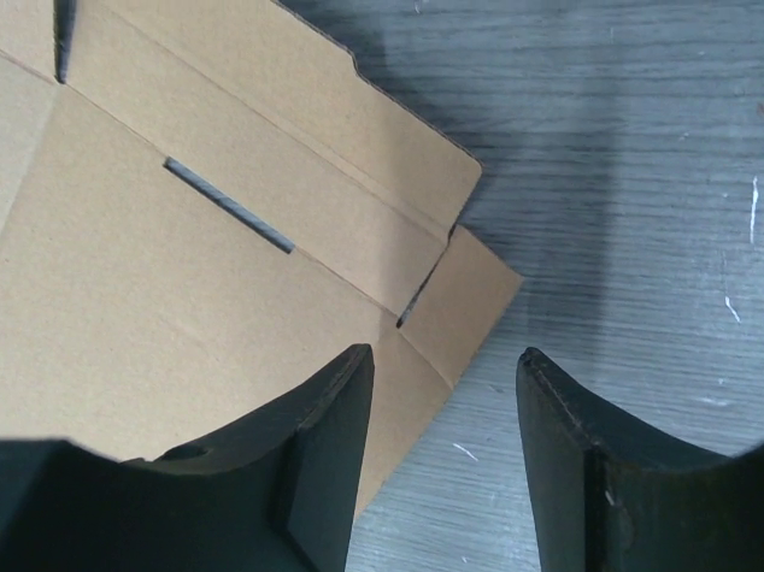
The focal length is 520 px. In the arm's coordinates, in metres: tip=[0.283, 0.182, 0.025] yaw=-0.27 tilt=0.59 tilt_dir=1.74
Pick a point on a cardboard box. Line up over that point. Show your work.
Cardboard box: pixel (140, 319)
Spot straight below the gripper: (455, 337)
Offset right in the image ≈ -0.112 m
Offset up in the image ≈ -0.002 m
Image right, in the arm's axes = (cos(yaw), sin(yaw)) = (cos(-0.27), sin(-0.27)) = (0.964, -0.267)
Image up, in the arm's axes = (-sin(yaw), cos(yaw)) = (0.267, 0.964)
Move = offset right × image right + offset up × image up = -0.112 × (0.964, -0.267) + (-0.002) × (0.267, 0.964) = (-0.109, 0.028) m
Goal = tip + move = (0.283, 0.182) + (-0.109, 0.028) = (0.174, 0.210) m
Length of the move = √((-0.109)² + 0.028²) = 0.113 m
Lined up to begin with (within 0.02 m)? 0.113 ≥ 0.02, so no
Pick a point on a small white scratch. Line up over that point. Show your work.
Small white scratch: pixel (753, 177)
Spot straight below the gripper: (455, 337)
Offset right in the image ≈ 0.076 m
Offset up in the image ≈ 0.051 m
Image right, in the arm's axes = (cos(yaw), sin(yaw)) = (cos(-0.27), sin(-0.27)) = (0.964, -0.267)
Image up, in the arm's axes = (-sin(yaw), cos(yaw)) = (0.267, 0.964)
Move = offset right × image right + offset up × image up = 0.076 × (0.964, -0.267) + 0.051 × (0.267, 0.964) = (0.087, 0.029) m
Goal = tip + move = (0.283, 0.182) + (0.087, 0.029) = (0.370, 0.211) m
Length of the move = √(0.087² + 0.029²) = 0.092 m
Lined up to begin with (within 0.02 m)? 0.092 ≥ 0.02, so no
